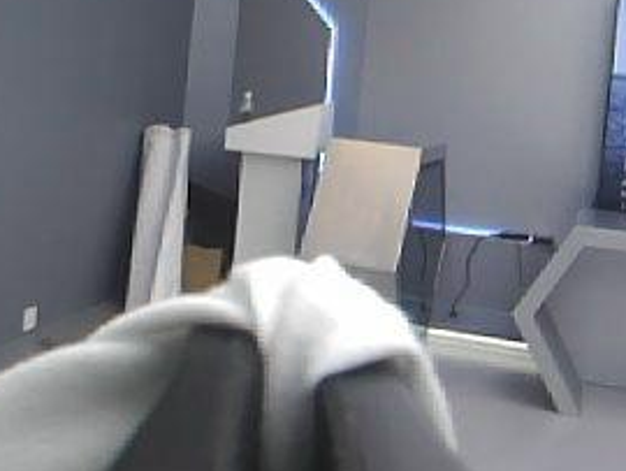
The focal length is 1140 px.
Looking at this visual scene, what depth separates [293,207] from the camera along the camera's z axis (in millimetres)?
5469

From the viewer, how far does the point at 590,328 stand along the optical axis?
17.068 ft

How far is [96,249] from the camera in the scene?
5.10 m

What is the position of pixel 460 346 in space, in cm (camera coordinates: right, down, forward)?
(70.5, 52.7, 566.5)

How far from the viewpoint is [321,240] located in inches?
204.47

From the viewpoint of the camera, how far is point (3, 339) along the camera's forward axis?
439.8 cm

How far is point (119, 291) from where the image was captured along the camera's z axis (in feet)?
17.80

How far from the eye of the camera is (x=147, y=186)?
5370 mm

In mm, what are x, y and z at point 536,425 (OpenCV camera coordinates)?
(865, 727, 4635)

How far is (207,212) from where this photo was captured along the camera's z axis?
5.73 m

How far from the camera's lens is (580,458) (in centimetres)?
433.6
